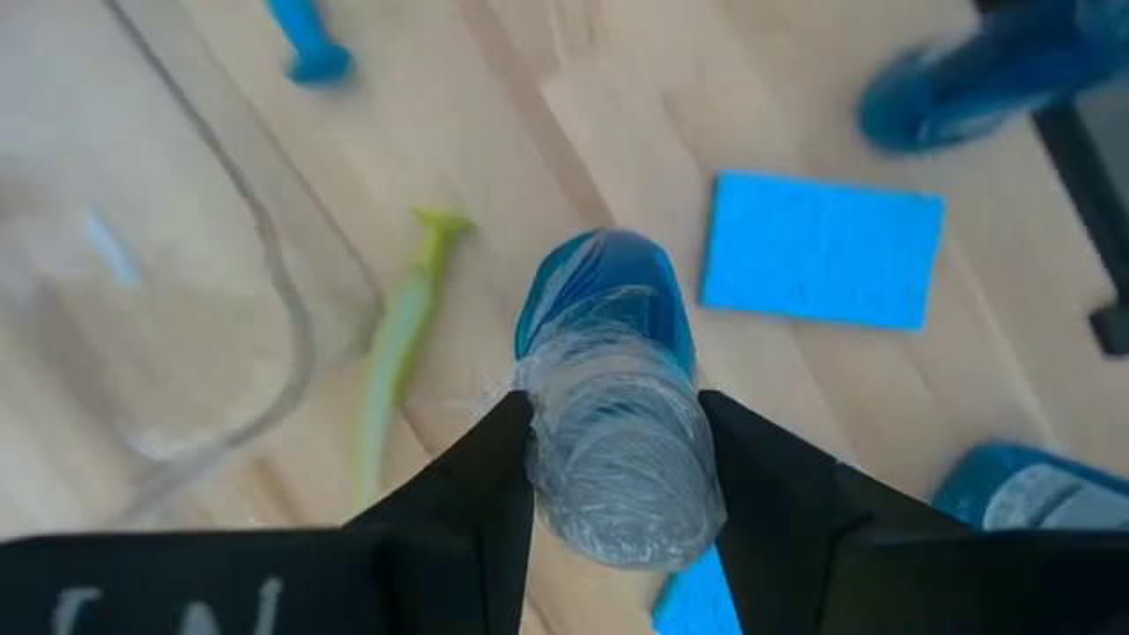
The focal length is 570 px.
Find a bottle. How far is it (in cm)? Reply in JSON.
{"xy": [621, 450], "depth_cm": 8.7}
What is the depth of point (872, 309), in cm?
26.5
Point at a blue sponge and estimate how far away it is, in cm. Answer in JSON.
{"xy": [821, 253], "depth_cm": 26.2}
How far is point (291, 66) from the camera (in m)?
0.249
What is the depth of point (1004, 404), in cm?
28.5
